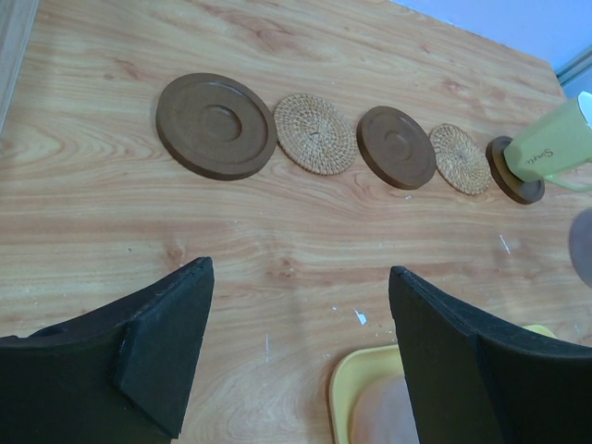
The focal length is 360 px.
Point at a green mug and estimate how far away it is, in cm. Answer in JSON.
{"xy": [551, 147], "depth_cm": 45.2}
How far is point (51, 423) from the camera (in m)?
0.059
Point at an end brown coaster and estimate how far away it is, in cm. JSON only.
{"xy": [524, 193], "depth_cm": 50.7}
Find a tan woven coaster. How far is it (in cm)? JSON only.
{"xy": [315, 136], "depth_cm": 37.9}
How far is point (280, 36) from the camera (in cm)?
42.3
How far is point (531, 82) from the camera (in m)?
0.688
